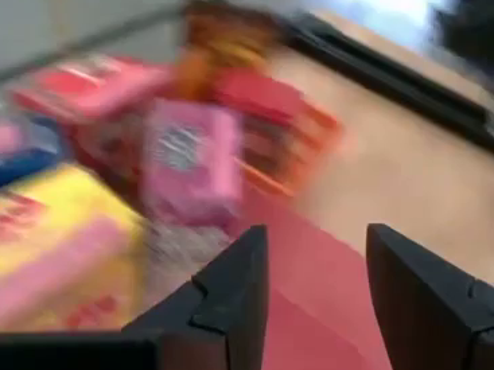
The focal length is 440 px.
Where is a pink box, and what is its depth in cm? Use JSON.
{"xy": [193, 172], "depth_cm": 18.8}
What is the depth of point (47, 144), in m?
0.177
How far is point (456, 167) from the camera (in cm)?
47.6
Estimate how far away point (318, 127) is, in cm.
36.9
